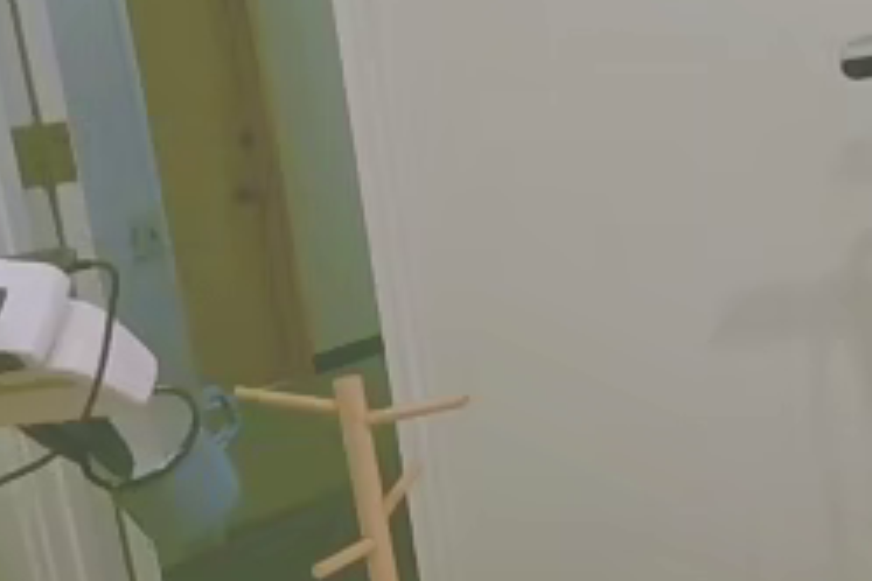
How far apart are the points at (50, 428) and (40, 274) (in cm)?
14.4
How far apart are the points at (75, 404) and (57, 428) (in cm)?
6.1
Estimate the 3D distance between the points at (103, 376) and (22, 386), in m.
0.069
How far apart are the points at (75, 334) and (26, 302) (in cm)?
3.4
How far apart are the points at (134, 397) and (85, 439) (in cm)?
9.8
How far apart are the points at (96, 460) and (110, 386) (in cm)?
13.8
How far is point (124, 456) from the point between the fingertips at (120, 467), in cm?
1.6
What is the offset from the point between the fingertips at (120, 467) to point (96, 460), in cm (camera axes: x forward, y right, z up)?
-3.0, -0.9, 0.5
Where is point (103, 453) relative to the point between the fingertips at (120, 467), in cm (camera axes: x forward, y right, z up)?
-3.9, -0.2, 1.0
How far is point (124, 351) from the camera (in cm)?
84.7
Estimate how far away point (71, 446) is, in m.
0.943
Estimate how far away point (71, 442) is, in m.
0.938
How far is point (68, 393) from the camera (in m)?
0.858
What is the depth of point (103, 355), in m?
0.832
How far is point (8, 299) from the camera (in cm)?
80.9
